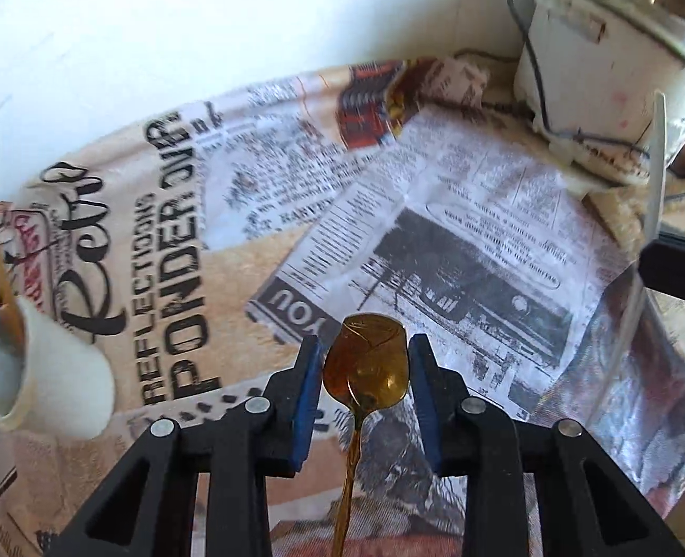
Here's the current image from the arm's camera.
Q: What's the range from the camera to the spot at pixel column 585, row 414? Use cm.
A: 17.6 cm from the camera.
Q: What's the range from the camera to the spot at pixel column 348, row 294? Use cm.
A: 22.9 cm from the camera.
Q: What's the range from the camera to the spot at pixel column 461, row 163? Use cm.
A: 29.1 cm from the camera.
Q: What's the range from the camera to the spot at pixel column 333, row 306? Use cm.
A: 22.6 cm from the camera.
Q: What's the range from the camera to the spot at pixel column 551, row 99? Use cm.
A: 25.5 cm from the camera.
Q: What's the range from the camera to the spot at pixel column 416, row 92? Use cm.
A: 33.7 cm from the camera.
